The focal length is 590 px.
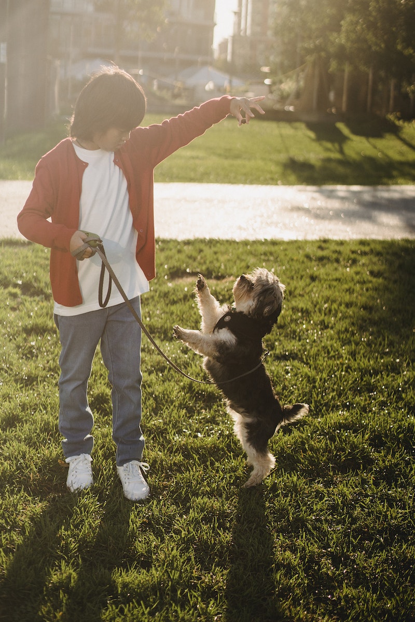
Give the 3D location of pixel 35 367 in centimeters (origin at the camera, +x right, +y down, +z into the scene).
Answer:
(-133, 44, 457)

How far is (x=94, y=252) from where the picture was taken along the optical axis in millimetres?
2684

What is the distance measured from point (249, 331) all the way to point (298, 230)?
620 centimetres

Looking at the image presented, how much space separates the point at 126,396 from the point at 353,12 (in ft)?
92.5

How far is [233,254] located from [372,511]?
472 cm

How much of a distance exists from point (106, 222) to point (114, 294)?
1.23 feet

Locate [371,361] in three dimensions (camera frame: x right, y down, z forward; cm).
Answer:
(139, 42, 500)

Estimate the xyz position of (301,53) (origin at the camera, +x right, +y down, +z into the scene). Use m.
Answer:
(6.74, -18.45, 42.38)

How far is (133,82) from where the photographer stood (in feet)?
9.53

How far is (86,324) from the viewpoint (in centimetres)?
305

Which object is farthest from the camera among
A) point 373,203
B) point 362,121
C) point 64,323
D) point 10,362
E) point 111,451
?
point 362,121

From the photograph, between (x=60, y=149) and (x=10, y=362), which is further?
(x=10, y=362)

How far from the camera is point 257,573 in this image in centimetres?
285

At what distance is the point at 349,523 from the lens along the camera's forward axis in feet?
10.6

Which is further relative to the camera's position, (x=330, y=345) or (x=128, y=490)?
(x=330, y=345)

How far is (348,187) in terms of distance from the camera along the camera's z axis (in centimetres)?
1358

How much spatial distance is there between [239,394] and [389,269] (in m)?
4.64

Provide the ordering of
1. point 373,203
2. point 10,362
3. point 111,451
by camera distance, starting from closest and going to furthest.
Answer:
point 111,451 < point 10,362 < point 373,203

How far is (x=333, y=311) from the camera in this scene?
19.8 feet

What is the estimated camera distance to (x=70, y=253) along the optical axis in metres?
2.75

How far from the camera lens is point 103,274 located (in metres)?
2.96

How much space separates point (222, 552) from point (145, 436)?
1.11 meters

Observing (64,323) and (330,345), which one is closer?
(64,323)
